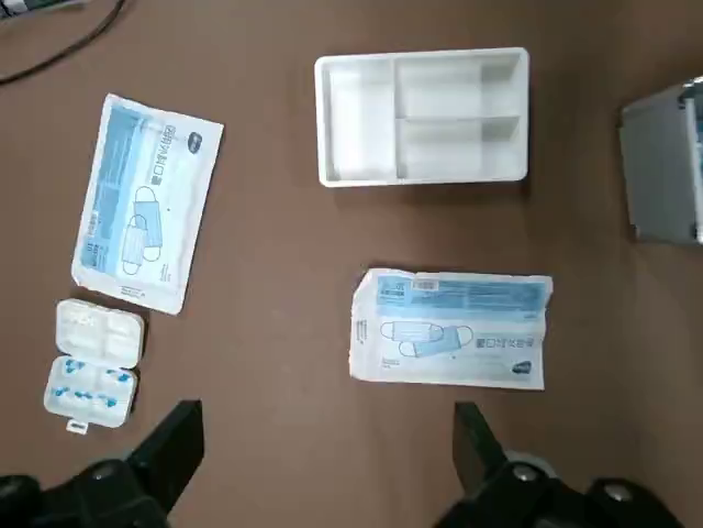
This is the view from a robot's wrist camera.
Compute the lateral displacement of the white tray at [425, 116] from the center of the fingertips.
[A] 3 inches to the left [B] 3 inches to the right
B
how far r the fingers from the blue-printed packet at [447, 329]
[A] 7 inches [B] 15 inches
B
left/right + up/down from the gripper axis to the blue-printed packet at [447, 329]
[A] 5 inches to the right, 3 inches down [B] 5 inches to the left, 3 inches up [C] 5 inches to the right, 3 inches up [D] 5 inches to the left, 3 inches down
A
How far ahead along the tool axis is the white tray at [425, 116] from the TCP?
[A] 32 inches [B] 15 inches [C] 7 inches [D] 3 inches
B
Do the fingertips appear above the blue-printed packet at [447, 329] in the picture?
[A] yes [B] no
B
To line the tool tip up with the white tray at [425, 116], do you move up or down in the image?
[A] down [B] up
B
